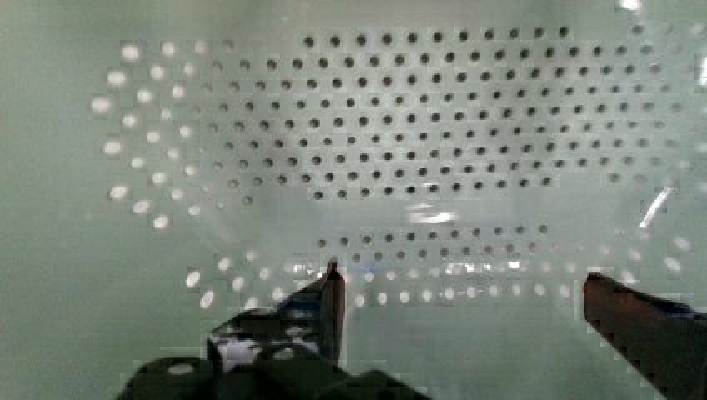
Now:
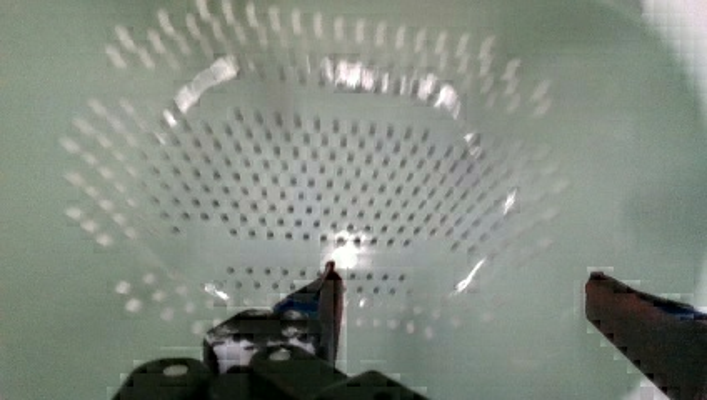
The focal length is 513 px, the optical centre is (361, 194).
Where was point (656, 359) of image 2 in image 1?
on the gripper
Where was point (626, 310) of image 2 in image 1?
on the gripper
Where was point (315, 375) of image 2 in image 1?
on the gripper
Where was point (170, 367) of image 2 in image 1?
on the gripper
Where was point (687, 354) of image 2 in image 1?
on the gripper
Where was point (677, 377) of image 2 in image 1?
on the gripper
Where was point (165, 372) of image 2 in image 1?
on the gripper
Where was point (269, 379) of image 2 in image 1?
on the gripper
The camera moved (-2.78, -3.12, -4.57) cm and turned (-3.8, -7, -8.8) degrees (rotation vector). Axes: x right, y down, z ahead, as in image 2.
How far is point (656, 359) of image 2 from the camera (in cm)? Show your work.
In image 1: it moves with the camera, so can't triangulate
Estimated depth ~ 13.3 cm
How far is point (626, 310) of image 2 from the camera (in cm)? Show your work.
In image 1: it moves with the camera, so can't triangulate
Estimated depth ~ 14.7 cm
